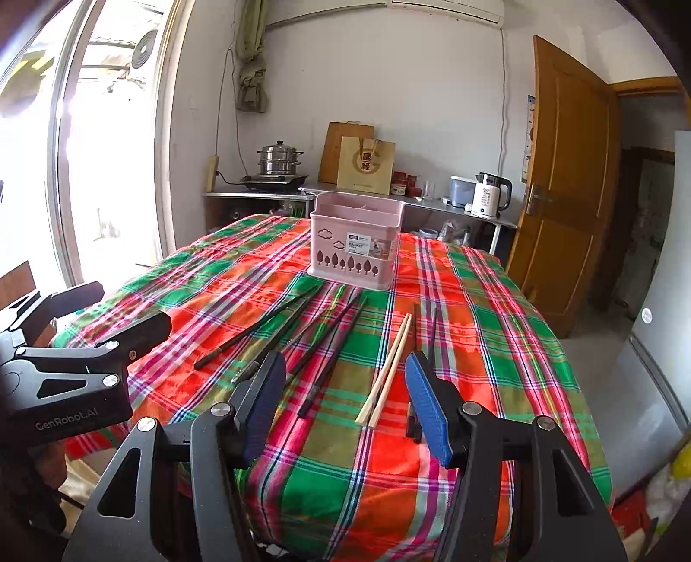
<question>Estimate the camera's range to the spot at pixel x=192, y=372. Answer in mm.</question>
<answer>Roughly 239mm</answer>
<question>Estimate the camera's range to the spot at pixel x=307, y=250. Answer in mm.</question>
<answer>Roughly 558mm</answer>
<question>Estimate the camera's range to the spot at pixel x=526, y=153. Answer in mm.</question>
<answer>Roughly 1340mm</answer>
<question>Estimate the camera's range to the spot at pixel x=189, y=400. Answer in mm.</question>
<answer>Roughly 205mm</answer>
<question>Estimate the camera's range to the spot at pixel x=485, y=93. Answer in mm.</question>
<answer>Roughly 1220mm</answer>
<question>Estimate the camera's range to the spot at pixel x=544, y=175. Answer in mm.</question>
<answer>Roughly 1033mm</answer>
